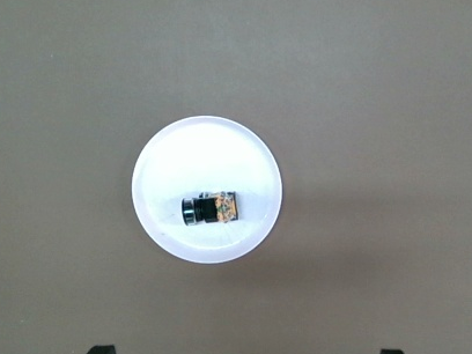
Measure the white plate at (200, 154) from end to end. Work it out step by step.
Physical size ≈ 18.5 cm
Endpoints: (132, 189), (281, 189)
Size in the image = 281 − 132 = 149 px
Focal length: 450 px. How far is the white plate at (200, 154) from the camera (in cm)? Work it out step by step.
Distance from the camera = focal length × physical size ÷ size in the image = 450 × 18.5 ÷ 149 = 55.9 cm
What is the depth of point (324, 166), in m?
0.573
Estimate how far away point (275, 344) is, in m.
0.611
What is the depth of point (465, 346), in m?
0.617
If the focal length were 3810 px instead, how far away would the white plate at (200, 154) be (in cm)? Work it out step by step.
Distance from the camera = focal length × physical size ÷ size in the image = 3810 × 18.5 ÷ 149 = 473.1 cm
